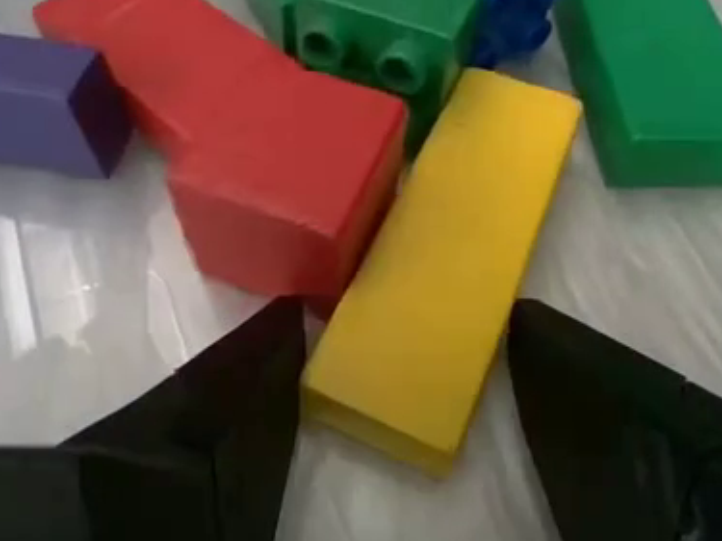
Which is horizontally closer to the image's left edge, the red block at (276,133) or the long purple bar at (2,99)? The long purple bar
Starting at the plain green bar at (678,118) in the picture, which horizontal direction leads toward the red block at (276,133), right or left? Left
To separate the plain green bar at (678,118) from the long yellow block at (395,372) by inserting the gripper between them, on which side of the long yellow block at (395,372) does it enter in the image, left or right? Right
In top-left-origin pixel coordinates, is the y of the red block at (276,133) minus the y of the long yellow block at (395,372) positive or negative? Negative
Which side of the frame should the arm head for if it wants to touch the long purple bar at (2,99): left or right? Left
